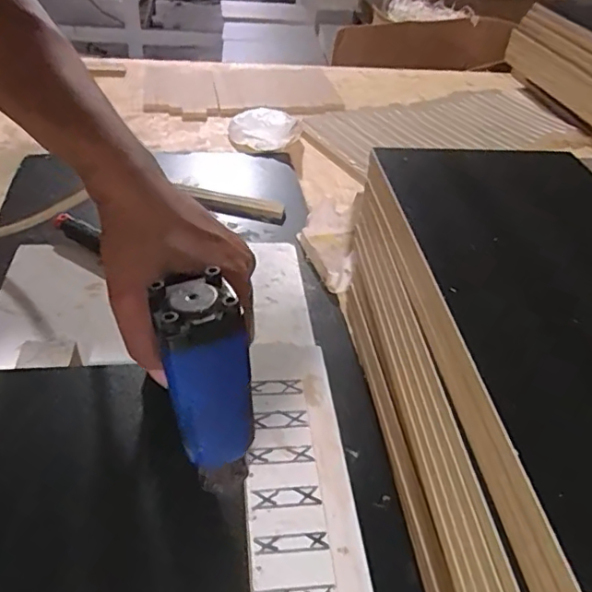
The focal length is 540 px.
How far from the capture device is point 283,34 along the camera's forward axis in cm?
190.9

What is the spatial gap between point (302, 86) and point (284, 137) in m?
0.269

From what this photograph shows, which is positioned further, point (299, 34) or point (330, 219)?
point (299, 34)

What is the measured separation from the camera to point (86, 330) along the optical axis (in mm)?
500

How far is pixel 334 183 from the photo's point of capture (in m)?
0.779

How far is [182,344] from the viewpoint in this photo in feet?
0.794

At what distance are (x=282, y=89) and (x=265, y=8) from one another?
118.5 centimetres

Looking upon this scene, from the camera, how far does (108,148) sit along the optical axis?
0.951ft

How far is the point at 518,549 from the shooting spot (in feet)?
0.787

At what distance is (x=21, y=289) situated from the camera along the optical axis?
53.4 centimetres

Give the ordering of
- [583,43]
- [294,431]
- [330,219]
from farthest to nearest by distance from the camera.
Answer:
[583,43], [330,219], [294,431]

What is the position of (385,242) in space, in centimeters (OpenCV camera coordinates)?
(7.0, -4.2, 42.4)

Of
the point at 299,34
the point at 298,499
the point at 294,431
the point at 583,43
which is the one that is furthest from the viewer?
the point at 299,34

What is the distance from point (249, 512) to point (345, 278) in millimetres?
301

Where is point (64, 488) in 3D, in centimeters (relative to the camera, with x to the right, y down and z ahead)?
(-15.4, 12.7, 36.1)

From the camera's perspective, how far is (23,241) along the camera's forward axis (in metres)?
0.593

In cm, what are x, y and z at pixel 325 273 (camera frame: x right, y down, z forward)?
(3.3, -2.5, 60.7)

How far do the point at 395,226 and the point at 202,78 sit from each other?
75.7cm

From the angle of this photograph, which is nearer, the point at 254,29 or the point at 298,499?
the point at 298,499

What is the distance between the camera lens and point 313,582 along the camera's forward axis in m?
0.321

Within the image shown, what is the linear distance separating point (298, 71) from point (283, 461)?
898mm

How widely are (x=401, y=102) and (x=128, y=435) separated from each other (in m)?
0.827

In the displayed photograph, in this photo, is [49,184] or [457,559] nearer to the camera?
[457,559]
